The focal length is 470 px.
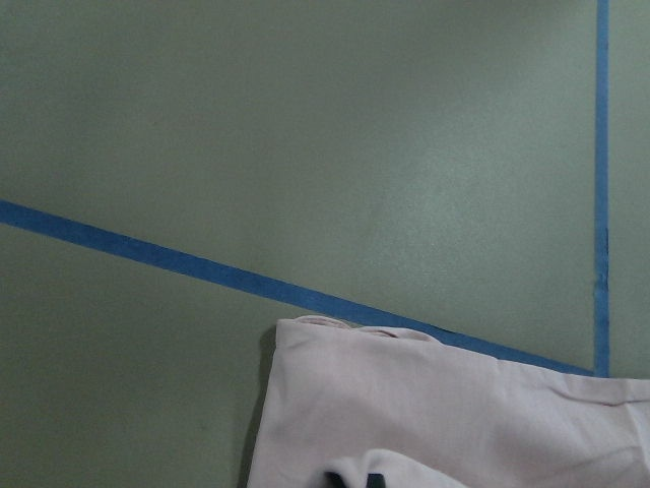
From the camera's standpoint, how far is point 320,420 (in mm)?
209

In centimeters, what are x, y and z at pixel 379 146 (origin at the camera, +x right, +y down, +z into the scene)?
(3.0, -5.6, 26.6)

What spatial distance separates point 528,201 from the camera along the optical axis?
280 mm

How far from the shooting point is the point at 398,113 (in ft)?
0.91

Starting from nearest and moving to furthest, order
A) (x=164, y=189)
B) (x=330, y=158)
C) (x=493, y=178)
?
(x=164, y=189)
(x=330, y=158)
(x=493, y=178)

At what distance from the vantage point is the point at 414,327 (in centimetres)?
23.7

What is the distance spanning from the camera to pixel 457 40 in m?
0.30

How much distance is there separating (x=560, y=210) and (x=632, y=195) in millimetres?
60

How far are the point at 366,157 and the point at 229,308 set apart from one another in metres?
0.11

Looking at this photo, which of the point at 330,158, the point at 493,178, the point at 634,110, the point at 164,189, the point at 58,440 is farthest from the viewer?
the point at 634,110

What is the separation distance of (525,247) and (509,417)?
3.71 inches

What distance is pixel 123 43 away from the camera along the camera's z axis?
0.25 metres

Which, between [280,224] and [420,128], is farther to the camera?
[420,128]

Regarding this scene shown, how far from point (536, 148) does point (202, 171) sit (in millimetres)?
202

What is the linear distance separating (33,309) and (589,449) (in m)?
0.27

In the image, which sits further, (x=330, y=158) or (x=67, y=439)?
(x=330, y=158)

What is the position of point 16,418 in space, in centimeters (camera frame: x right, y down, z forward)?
(-12.3, 6.8, 18.7)

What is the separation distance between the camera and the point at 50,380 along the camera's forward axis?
194mm

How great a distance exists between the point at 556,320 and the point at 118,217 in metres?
0.23

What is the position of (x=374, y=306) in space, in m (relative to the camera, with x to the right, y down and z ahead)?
(0.024, 0.030, 0.236)

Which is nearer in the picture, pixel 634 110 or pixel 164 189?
pixel 164 189

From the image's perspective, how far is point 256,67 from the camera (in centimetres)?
26.3

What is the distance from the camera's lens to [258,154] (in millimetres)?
247
